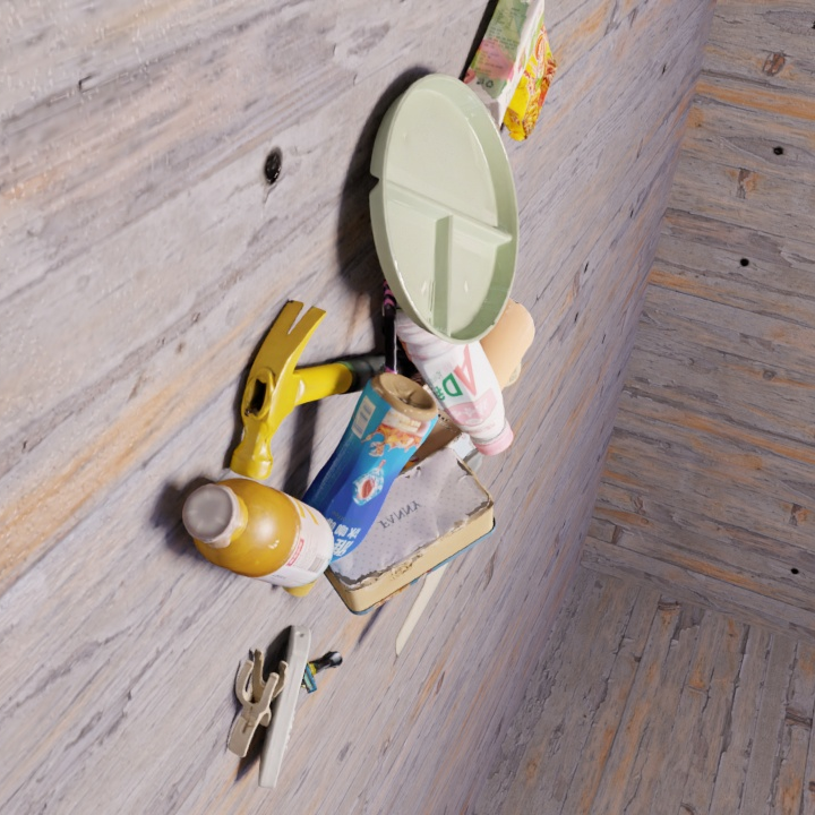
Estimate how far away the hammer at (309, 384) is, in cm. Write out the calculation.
Edges: (358, 355), (258, 480)
Physical span parallel to the image plane ≈ 13.5 cm
Span in the image = √((358 - 258)² + (480 - 355)²) = 160 px
Focal length ≈ 1040 px
Depth = focal length × physical span / span in the image = 1040 × 13.5 / 160 = 87.8 cm
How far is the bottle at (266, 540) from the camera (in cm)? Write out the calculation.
Edges: (183, 504), (328, 564)
Physical span parallel to the image plane ≈ 11.6 cm
Span in the image = √((328 - 183)² + (564 - 504)²) = 157 px
Depth = focal length × physical span / span in the image = 1040 × 11.6 / 157 = 76.8 cm
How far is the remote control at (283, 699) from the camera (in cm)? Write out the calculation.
Edges: (303, 627), (266, 788)
Physical span parallel to the image plane ≈ 15.7 cm
Span in the image = √((303 - 266)² + (788 - 627)²) = 165 px
Depth = focal length × physical span / span in the image = 1040 × 15.7 / 165 = 99.0 cm
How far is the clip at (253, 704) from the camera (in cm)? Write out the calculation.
Edges: (263, 653), (228, 750)
Physical span parallel to the image plane ≈ 9.2 cm
Span in the image = √((263 - 228)² + (750 - 653)²) = 103 px
Depth = focal length × physical span / span in the image = 1040 × 9.2 / 103 = 92.9 cm
